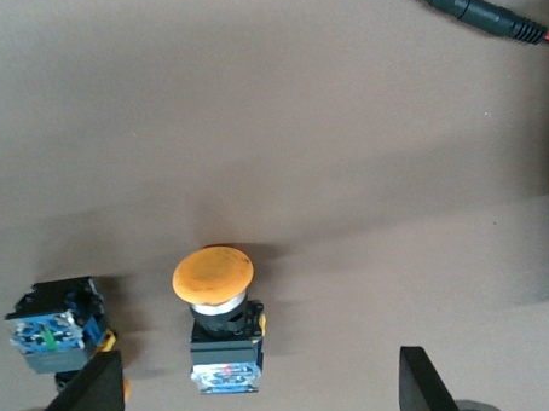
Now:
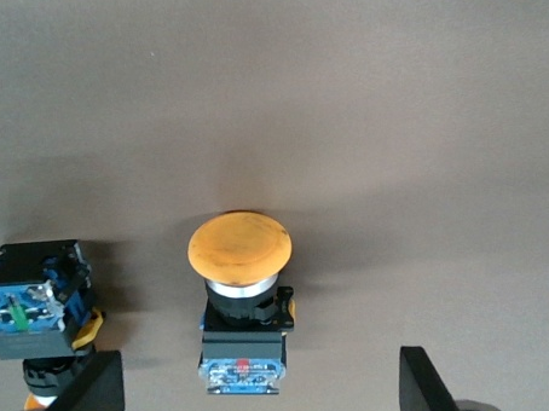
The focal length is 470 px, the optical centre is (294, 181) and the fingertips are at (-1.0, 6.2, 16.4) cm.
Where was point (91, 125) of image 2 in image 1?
[93, 188]
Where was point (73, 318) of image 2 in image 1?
[90, 338]
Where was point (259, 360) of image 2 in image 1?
[238, 364]
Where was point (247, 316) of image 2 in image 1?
[222, 328]
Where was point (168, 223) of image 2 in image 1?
[160, 258]
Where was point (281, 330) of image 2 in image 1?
[251, 339]
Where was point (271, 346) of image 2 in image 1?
[245, 352]
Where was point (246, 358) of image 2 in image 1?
[227, 363]
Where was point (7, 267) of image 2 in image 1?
[38, 301]
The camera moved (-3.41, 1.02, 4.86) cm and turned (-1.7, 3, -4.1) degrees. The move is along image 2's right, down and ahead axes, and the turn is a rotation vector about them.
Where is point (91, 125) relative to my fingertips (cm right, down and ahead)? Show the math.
Same point in image 1: (93, 188)
Lens distortion: small
Without the rotation = (93, 188) rotated by (1.7, -3, 4.1) degrees = (64, 158)
Disparity in y = 158 - 125 = 33 px
Pixels from centre = 158 - 181 = -23 px
Depth = (focal length * move down - pixels from centre * move ahead) / disparity = (470 * 1.02 - (-23) * 4.86) / 33 = (479.4 - (-111.78)) / 33 = 591.18 / 33 = 17.9 cm
Right of the camera = (x - centre x) * depth / focal length = (91 - 294) * 17.9 / 470 = -7.7 cm
Down from the camera = (y - centre y) * depth / focal length = (125 - 181) * 17.9 / 470 = -2.1 cm
Offset = (right, down, depth) - fingertips = (-7.7, -2.1, 17.9) - (-1.0, 6.2, 16.4) = (-6.7, -8.3, 1.5) cm
Between the fingers? no
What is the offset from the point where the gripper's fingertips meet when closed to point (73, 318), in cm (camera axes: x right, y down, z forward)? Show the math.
Same point in image 1: (90, 338)
Lens distortion: small
Without the rotation = (90, 338) rotated by (1.7, -3, 4.1) degrees = (52, 310)
Disparity in x = 52 - 73 = -21 px
Pixels from centre = 52 - 294 = -242 px
Depth = (focal length * move right - pixels from centre * move ahead) / disparity = (470 * (-3.41) - (-242) * 4.86) / (-21) = (-1602.7 - (-1176.12)) / (-21) = -426.58 / (-21) = 20.3 cm
Right of the camera = (x - centre x) * depth / focal length = (73 - 294) * 20.3 / 470 = -9.5 cm
Down from the camera = (y - centre y) * depth / focal length = (318 - 181) * 20.3 / 470 = 5.9 cm
Offset = (right, down, depth) - fingertips = (-9.5, 5.9, 20.3) - (-1.0, 6.2, 16.4) = (-8.5, -0.3, 3.9) cm
Between the fingers? no
